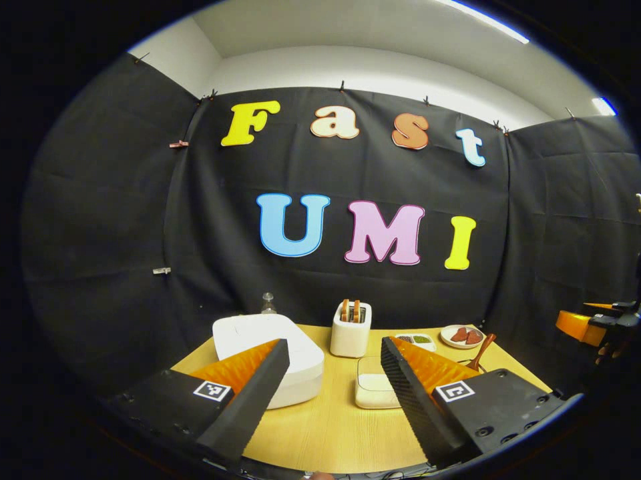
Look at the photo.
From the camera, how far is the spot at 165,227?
Approx. 87.4 centimetres
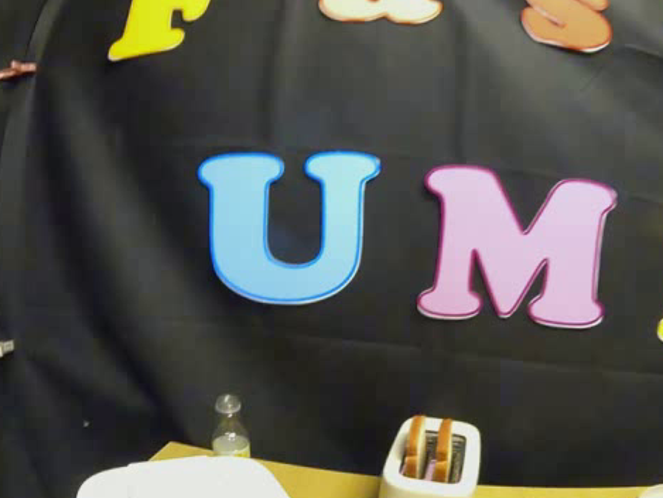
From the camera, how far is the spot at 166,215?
Approx. 84.2 centimetres
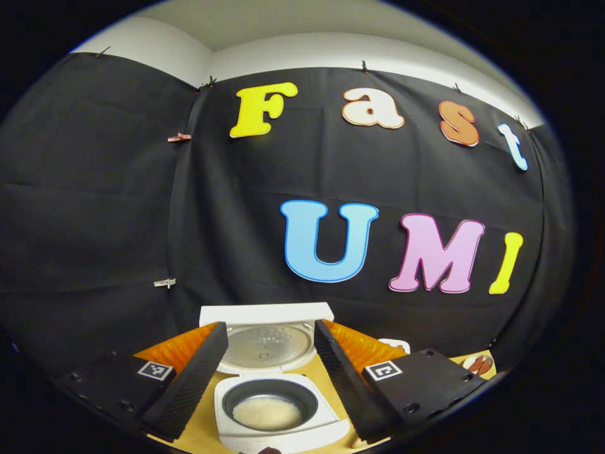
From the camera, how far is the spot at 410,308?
Approx. 58.5 centimetres
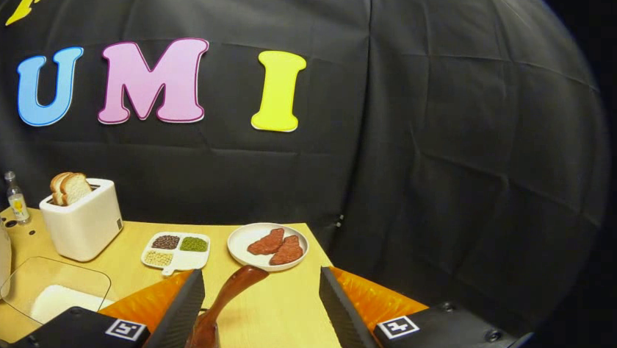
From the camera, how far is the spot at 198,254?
Approx. 46.7 centimetres
